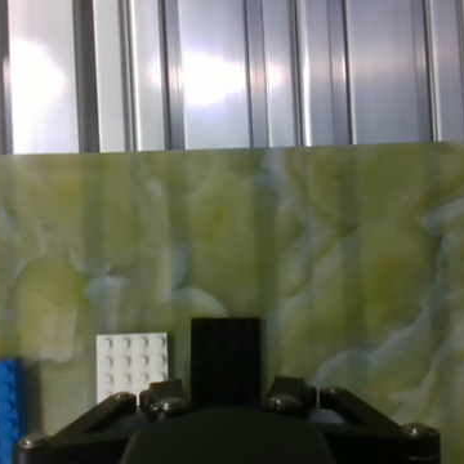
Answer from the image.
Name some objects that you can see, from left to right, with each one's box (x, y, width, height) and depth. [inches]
white toy brick: [97, 333, 72, 69], 10.3 in
black toy brick: [191, 318, 72, 91], 10.5 in

